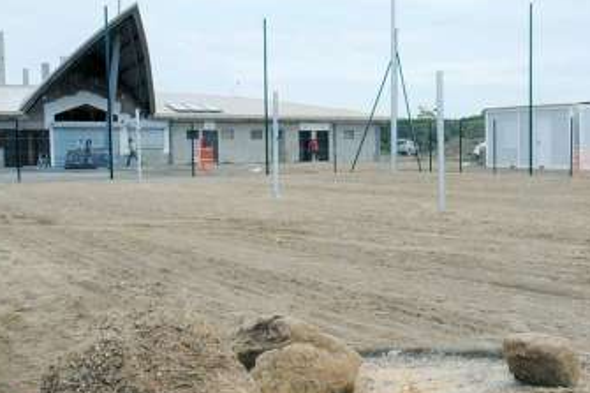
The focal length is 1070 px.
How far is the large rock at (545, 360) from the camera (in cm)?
427.7
